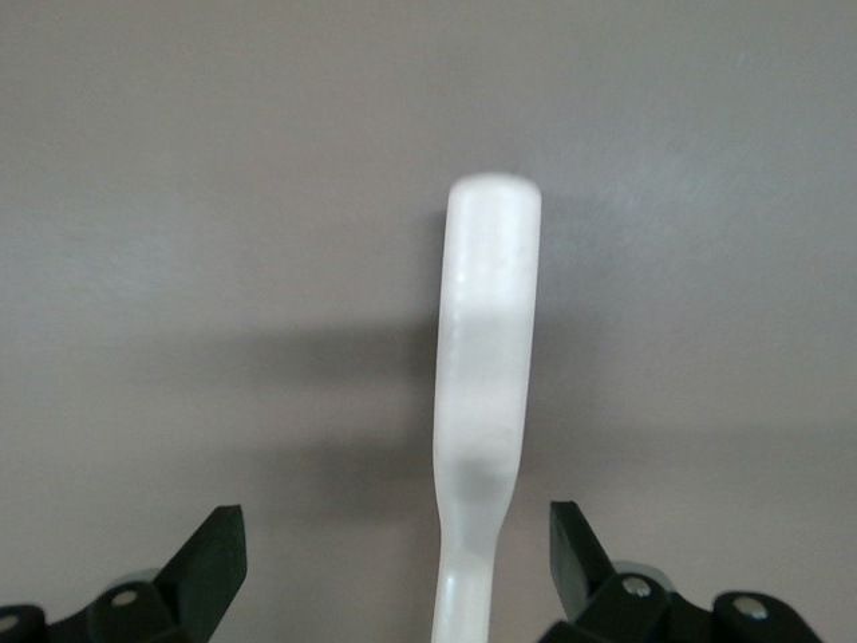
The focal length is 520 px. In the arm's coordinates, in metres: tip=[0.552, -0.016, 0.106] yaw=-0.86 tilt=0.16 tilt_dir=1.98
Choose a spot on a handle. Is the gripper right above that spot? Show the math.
Handle: at (489, 375)
Going straight down, the gripper lands at: (439, 427)
Gap right in the image ≈ 0.028 m
Gap up in the image ≈ 0.038 m
Image right, in the arm's axes = (cos(yaw), sin(yaw)) = (cos(-0.86), sin(-0.86)) = (0.652, -0.758)
Image up, in the arm's axes = (-sin(yaw), cos(yaw)) = (0.758, 0.652)
Move = gap right × image right + gap up × image up = 0.028 × (0.652, -0.758) + 0.038 × (0.758, 0.652) = (0.047, 0.004) m
Target = tip + move = (0.552, -0.016) + (0.047, 0.004) = (0.599, -0.012) m
Length of the move = √(0.047² + 0.004²) = 0.047 m
Lined up (within 0.02 m)? 0.047 ≥ 0.02, so no
